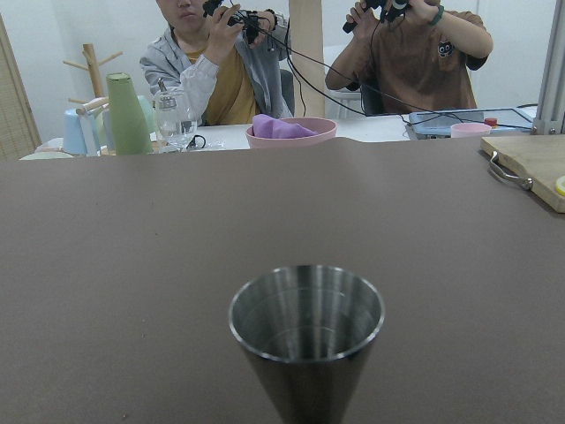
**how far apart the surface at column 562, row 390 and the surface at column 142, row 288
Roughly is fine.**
About 303mm, straight-line.

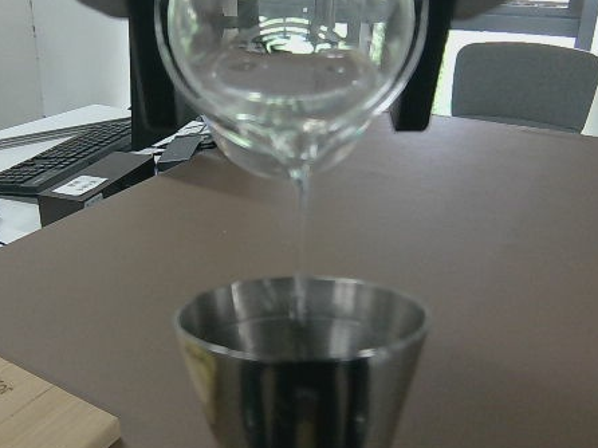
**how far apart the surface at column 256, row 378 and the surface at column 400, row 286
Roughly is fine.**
About 545mm, straight-line.

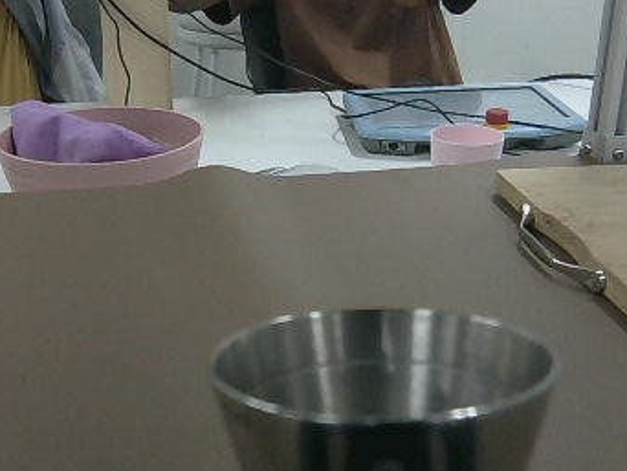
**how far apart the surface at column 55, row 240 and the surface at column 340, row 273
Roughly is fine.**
About 193mm, straight-line.

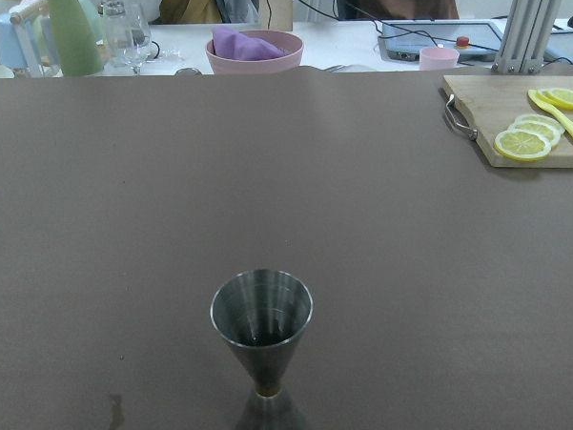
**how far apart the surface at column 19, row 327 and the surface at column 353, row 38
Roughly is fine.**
About 1110mm, straight-line.

